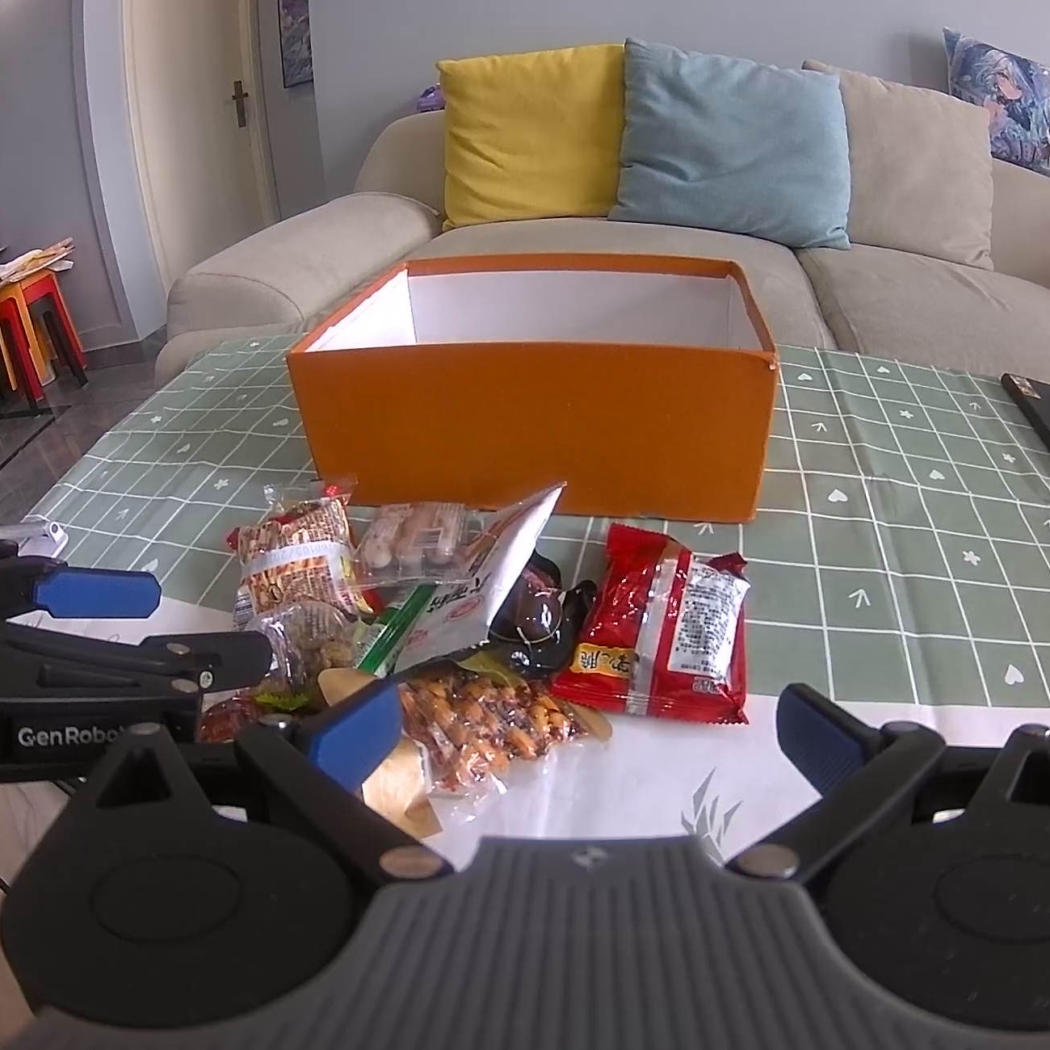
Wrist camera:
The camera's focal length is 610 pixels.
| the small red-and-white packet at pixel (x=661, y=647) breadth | 7.7 cm. |
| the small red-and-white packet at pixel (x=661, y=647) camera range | 27.5 cm. |
